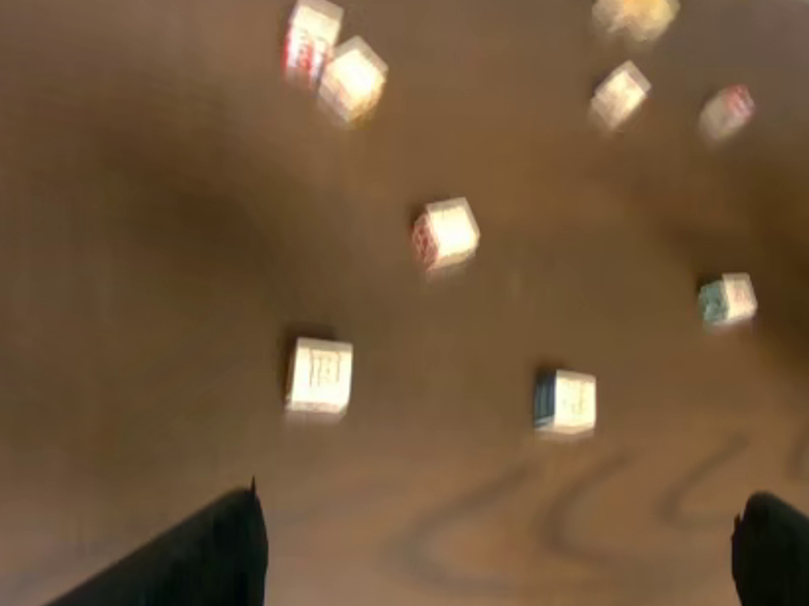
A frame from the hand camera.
The football-and-A block at 565,407 is roughly 4 centimetres across.
The depth at the football-and-A block at 565,407 is 42 centimetres.
